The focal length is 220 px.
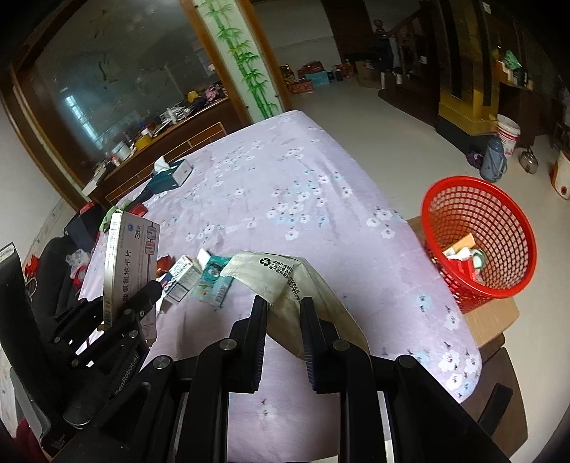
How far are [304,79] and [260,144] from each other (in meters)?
3.932

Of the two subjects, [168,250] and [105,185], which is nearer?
[168,250]

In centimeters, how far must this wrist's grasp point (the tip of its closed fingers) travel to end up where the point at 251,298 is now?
17.6

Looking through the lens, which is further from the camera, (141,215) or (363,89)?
(363,89)

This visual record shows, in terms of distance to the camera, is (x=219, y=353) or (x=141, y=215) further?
(x=141, y=215)

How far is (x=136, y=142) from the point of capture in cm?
96.4

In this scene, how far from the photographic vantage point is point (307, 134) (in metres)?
0.529

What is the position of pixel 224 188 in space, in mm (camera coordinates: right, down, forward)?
(-134, -138, 500)

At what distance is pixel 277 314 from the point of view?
0.363 ft

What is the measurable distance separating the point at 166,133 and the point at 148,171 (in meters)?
0.274

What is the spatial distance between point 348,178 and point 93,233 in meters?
1.580

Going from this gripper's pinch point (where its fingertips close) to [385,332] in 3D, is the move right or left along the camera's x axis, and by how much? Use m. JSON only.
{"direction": "right", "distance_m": 0.113}

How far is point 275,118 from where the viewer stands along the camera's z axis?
69.7 cm

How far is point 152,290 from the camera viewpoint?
6.57 inches

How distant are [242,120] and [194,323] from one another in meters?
1.117

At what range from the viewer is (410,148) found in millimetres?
1507

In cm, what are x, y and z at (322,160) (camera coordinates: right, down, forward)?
(8.8, -17.9, 43.0)

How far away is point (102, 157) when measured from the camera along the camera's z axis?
3.535 feet

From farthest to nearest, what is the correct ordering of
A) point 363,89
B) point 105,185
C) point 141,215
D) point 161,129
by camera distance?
point 363,89
point 105,185
point 161,129
point 141,215

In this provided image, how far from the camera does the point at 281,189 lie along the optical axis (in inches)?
16.47

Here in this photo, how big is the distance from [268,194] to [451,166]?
1.676m

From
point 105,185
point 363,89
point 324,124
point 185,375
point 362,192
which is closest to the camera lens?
point 185,375

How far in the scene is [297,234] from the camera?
1.098ft

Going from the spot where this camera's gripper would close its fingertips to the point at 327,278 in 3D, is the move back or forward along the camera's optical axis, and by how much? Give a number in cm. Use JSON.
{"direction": "forward", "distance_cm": 14.5}

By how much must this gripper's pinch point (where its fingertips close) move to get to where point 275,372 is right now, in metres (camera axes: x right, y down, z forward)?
(-0.007, 0.109, 0.092)

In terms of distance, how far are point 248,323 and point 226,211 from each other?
0.379 metres

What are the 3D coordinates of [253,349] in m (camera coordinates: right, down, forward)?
(-0.010, 0.038, 0.074)
